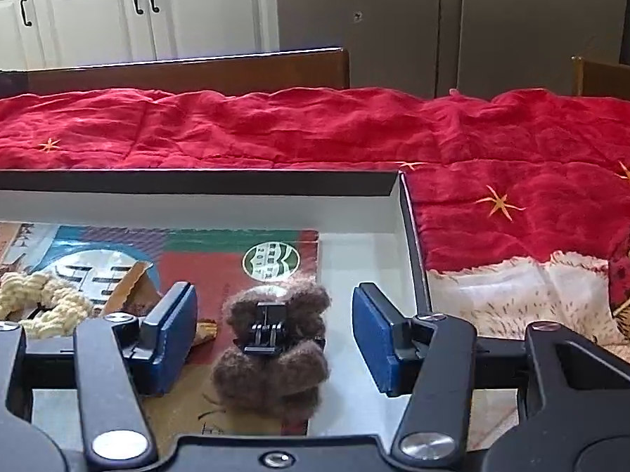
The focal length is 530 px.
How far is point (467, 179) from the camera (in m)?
0.330
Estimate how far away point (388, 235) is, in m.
0.276
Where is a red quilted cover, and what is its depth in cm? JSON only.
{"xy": [535, 175], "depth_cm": 33.2}
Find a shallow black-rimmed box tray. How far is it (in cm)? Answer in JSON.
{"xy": [359, 213], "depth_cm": 28.7}
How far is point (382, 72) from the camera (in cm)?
129.0
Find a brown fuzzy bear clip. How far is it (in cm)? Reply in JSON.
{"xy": [281, 388], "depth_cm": 17.9}
